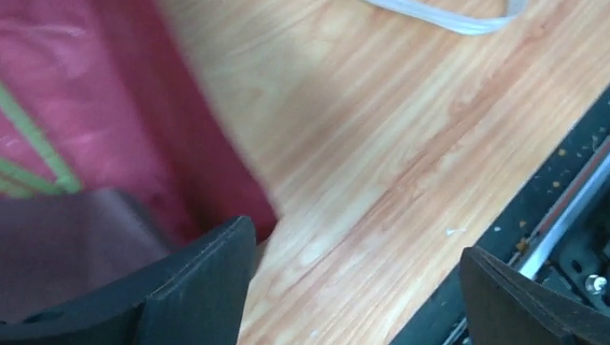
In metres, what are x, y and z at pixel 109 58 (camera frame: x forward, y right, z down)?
(0.276, -0.109, -0.064)

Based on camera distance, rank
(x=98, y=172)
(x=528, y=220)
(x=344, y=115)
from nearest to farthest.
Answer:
1. (x=98, y=172)
2. (x=344, y=115)
3. (x=528, y=220)

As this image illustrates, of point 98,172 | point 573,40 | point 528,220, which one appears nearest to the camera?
point 98,172

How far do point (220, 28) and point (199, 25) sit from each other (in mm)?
12

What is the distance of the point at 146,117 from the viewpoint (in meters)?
0.272

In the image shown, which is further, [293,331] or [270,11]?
[270,11]

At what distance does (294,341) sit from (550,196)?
217 mm

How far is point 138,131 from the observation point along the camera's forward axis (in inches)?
10.73

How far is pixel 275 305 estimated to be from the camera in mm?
271

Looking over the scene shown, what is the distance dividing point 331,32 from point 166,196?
149 millimetres

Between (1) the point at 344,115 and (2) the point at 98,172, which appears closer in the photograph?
(2) the point at 98,172

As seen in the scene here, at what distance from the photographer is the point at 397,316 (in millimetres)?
285

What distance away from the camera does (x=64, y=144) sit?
263 mm

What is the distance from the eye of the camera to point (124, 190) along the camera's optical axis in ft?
0.796

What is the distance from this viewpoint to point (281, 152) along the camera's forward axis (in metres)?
0.289

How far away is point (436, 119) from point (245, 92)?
130 millimetres

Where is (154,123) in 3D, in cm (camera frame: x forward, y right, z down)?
(27.0, -8.3, -2.7)

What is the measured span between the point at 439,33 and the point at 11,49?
263 millimetres

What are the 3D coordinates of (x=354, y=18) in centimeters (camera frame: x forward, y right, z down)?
(31.7, 3.4, -10.4)

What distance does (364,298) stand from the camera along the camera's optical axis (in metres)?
0.283

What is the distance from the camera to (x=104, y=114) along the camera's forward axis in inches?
10.66

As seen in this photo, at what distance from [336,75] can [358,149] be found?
5.1 cm

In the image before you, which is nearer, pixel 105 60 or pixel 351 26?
pixel 105 60
